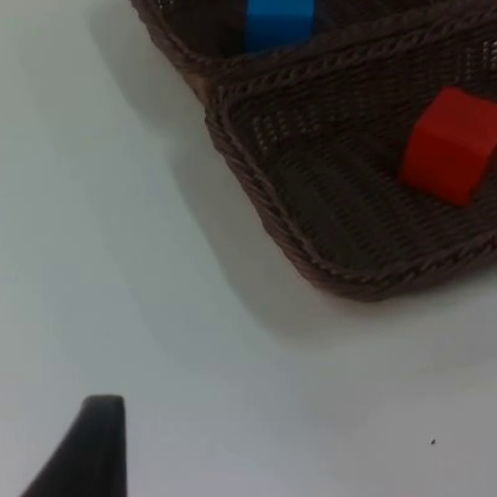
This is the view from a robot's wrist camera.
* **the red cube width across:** 5.0 centimetres.
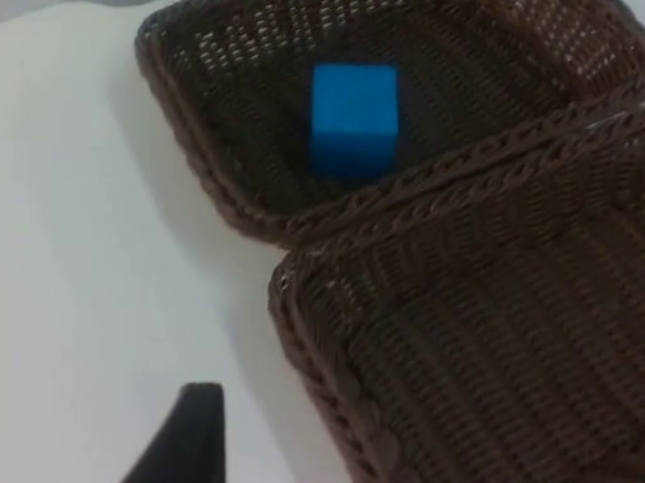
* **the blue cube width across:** 5.0 centimetres.
